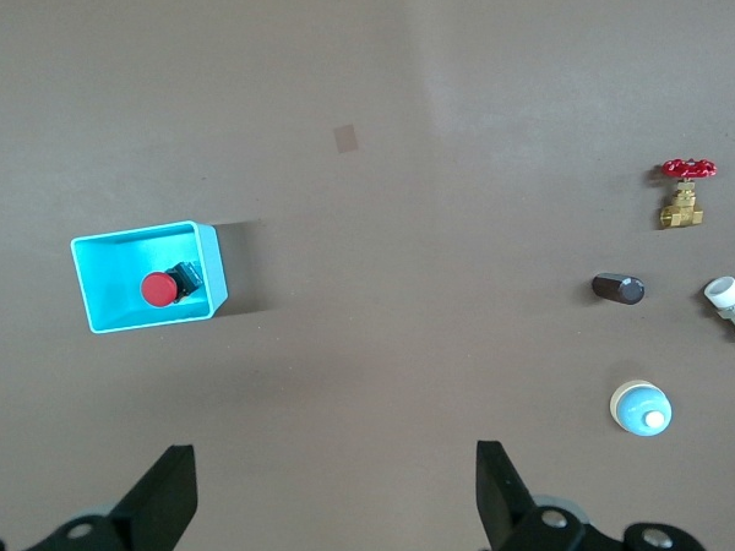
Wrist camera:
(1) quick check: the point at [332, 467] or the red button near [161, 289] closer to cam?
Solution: the red button near [161, 289]
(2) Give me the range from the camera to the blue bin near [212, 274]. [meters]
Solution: about 0.54 meters
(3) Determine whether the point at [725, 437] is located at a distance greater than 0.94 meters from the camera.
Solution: no
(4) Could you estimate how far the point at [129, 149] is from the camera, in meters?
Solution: about 0.57 meters
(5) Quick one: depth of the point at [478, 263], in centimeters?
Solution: about 57 centimeters
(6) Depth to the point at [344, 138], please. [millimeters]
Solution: about 551 millimeters
